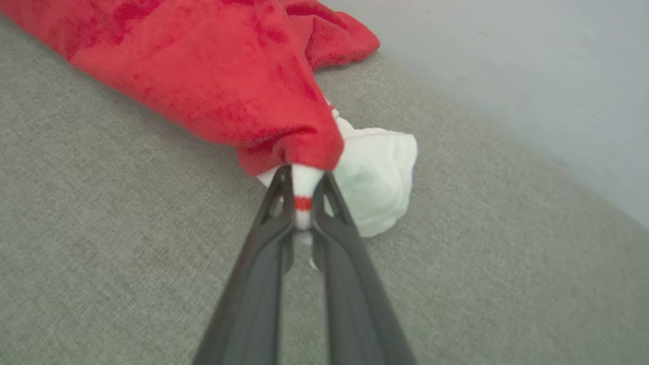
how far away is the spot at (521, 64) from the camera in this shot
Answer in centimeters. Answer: Roughly 40.2 cm
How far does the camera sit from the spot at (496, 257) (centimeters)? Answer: Roughly 21.6 cm
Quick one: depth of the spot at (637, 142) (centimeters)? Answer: Roughly 39.6 cm
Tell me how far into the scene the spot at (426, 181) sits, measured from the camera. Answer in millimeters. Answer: Roughly 228 mm
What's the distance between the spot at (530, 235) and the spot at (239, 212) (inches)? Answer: Roughly 7.8 in
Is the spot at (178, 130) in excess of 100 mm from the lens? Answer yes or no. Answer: Yes
